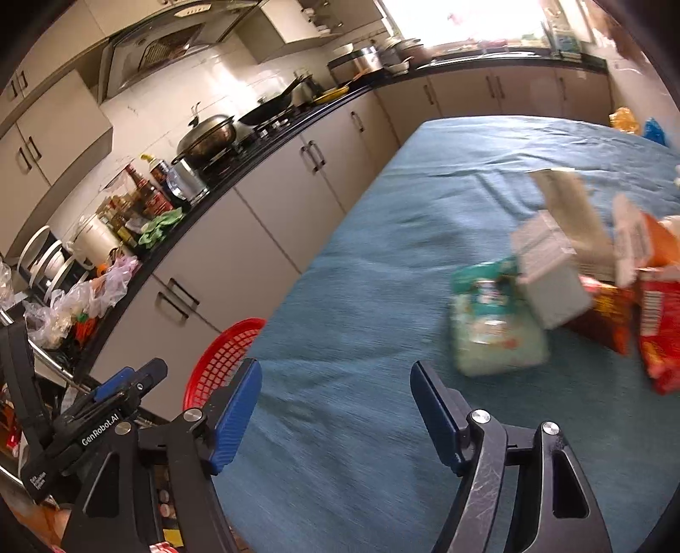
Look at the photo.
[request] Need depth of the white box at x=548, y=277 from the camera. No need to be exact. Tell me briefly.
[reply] Roughly 98 mm.
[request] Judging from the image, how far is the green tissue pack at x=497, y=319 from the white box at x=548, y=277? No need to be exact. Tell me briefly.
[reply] About 42 mm.
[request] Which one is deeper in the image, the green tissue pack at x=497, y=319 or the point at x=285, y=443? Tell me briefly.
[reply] That's the point at x=285, y=443.
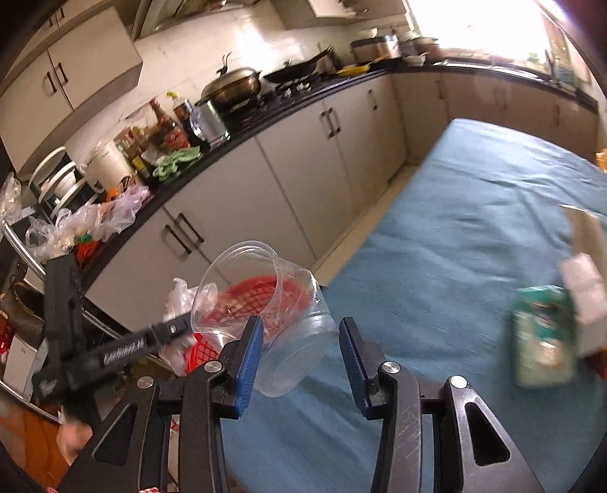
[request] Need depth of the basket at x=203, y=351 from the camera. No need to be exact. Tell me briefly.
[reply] Roughly 322 mm.
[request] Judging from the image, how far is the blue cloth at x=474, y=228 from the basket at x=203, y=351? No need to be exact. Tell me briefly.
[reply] About 397 mm.
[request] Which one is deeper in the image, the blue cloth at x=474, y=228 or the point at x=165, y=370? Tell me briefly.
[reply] That's the point at x=165, y=370.
